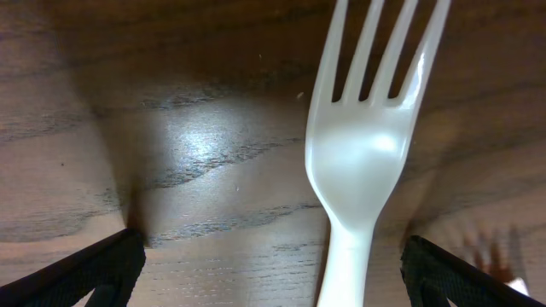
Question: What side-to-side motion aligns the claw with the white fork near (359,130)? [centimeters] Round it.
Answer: Right: 2 cm.

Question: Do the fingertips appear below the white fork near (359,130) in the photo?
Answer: Yes.

